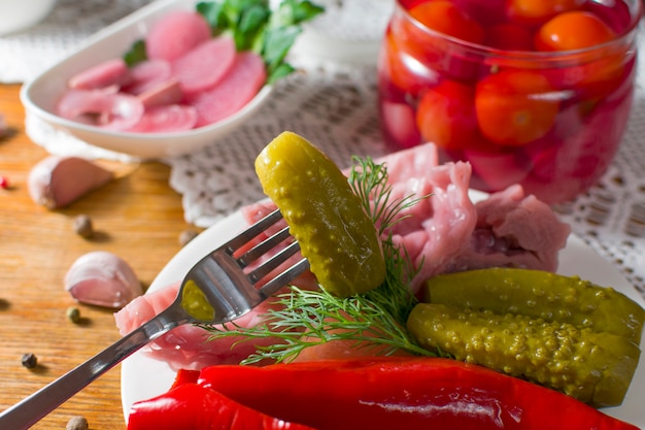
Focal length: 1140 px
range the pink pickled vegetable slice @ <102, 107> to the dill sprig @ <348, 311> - 20 cm
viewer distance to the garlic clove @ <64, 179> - 52 cm
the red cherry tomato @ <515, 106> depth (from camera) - 47 cm
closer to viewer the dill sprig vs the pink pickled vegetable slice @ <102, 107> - The dill sprig
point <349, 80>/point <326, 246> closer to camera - Point <326, 246>
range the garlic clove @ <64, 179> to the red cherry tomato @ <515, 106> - 20 cm
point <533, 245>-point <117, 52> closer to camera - Point <533, 245>
